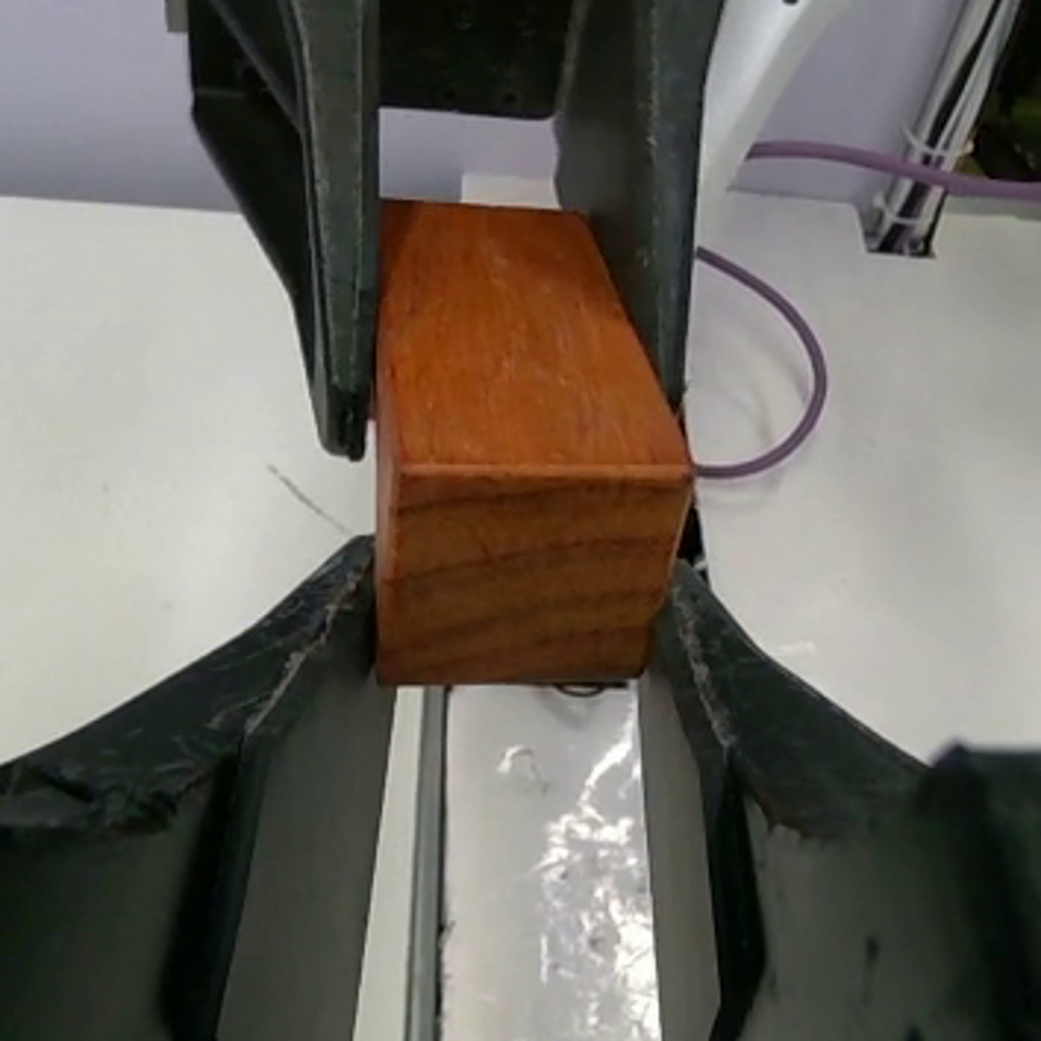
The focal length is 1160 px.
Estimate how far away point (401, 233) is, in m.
0.150
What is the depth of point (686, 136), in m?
0.142
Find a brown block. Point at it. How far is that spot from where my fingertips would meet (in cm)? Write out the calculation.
Where the fingertips would meet: at (517, 578), depth ≈ 14.9 cm
Brown block: at (527, 439), depth ≈ 11.9 cm
Ahead = object depth − fingertip depth = 11.9 − 14.9 = -3.0 cm
Right of the fingertips ≈ 0.2 cm
Down from the fingertips ≈ -1.8 cm
Distance = √(ahead² + right² + down²) = √((-3.0)² + 0.2² + (-1.8)²) = 3.5 cm
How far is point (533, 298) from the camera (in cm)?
14.2
